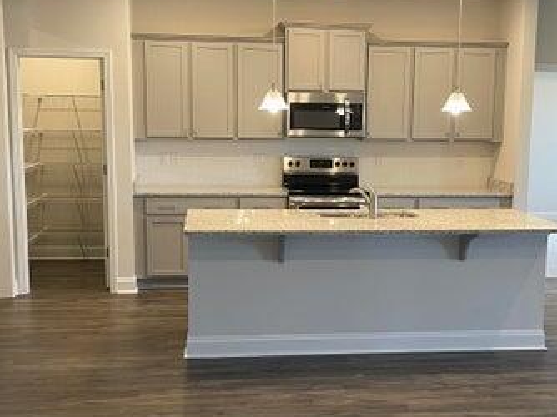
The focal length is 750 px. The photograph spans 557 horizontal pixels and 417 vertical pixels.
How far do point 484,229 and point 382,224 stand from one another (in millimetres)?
619

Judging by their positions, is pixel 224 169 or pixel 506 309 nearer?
pixel 506 309

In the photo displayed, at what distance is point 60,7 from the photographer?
6.32 m

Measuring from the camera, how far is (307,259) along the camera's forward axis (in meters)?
4.76

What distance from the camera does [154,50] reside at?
673 cm

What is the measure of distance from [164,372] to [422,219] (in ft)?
6.24

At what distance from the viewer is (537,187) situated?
11091 millimetres

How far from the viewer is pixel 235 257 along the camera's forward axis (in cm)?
473

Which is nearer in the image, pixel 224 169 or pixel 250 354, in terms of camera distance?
pixel 250 354

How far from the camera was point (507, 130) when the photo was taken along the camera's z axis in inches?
275

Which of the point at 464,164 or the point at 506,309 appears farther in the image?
the point at 464,164

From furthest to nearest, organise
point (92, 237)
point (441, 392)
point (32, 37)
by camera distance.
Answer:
point (92, 237) → point (32, 37) → point (441, 392)

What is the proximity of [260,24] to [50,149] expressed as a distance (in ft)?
9.09

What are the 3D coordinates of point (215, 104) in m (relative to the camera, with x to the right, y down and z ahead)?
(-0.57, -0.94, 6.87)

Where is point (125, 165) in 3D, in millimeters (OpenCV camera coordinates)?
(-1315, -362, 6523)

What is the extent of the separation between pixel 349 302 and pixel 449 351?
759mm

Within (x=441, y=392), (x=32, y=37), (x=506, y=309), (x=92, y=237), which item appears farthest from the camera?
(x=92, y=237)

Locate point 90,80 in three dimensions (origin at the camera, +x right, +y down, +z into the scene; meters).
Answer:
(-1.98, -1.34, 8.06)

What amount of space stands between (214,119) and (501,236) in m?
3.08

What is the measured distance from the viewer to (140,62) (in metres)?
6.73

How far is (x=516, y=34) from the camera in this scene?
22.4ft

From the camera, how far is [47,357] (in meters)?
4.80

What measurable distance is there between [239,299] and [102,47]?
9.18 feet
